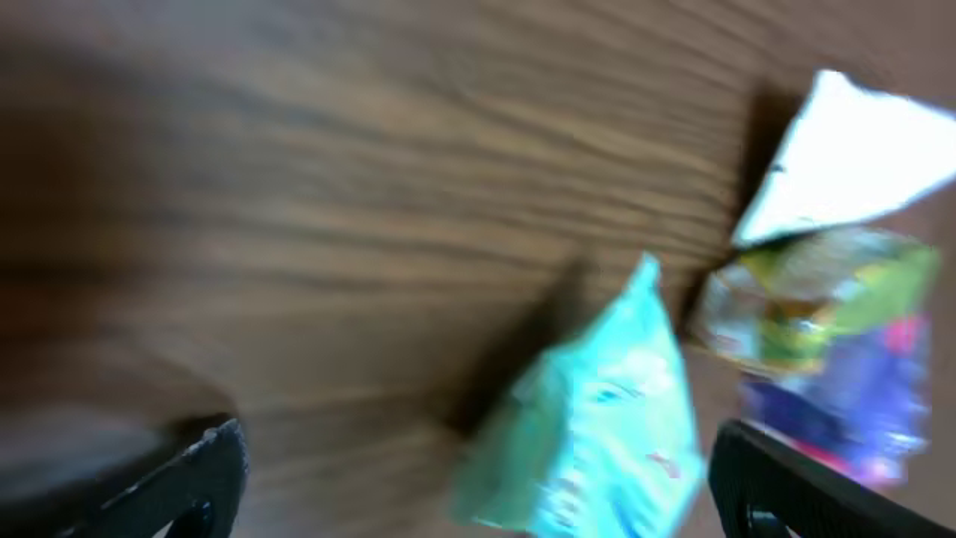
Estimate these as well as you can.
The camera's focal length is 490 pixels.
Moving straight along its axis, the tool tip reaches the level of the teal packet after 12 mm.
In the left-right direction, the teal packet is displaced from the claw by 26 mm to the right.
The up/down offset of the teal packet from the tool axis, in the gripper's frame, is 19 mm down.
